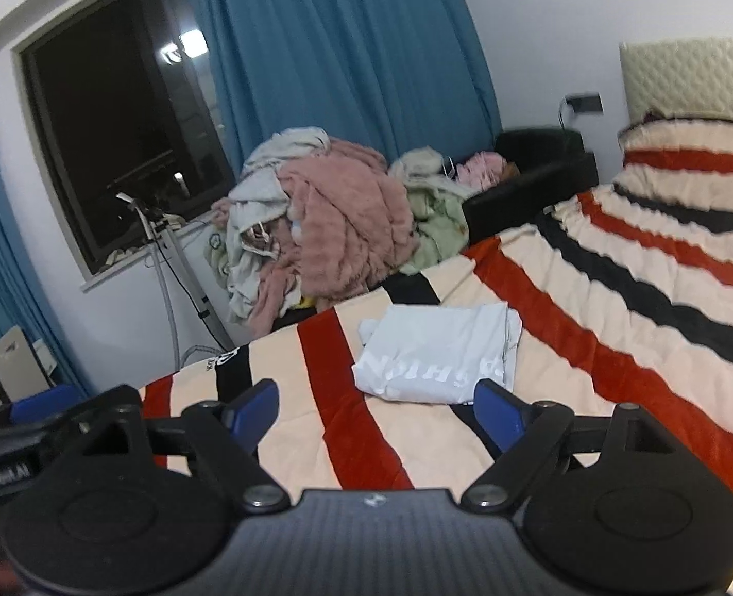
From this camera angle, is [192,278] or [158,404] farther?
[192,278]

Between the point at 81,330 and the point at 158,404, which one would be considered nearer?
the point at 158,404

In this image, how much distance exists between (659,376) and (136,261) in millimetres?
2046

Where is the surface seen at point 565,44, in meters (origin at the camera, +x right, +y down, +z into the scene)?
(0.838, -1.079, 1.201)

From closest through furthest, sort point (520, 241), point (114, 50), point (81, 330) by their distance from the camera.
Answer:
point (520, 241) → point (114, 50) → point (81, 330)

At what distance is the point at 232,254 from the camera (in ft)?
4.651

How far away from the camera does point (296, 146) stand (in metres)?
1.401

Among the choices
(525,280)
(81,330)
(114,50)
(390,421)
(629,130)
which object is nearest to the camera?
(390,421)

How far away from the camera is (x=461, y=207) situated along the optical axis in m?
1.392

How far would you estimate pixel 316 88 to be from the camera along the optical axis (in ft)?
5.347

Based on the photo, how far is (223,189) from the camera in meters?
1.825

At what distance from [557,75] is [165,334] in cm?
230.5

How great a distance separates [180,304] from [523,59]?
6.691 ft

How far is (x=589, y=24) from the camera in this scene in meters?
1.018

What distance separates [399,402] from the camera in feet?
1.914

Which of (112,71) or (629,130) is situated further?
(112,71)

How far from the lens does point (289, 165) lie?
1.342 meters

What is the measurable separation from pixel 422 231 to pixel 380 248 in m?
0.206

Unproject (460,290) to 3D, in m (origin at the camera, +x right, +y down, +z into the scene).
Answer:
(0.194, -0.017, 0.773)

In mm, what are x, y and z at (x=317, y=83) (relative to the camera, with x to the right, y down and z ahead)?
(-241, -1026, 1622)

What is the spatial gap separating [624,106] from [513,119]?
0.771 m

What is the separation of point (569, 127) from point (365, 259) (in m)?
1.145

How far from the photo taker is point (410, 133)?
1.819 m
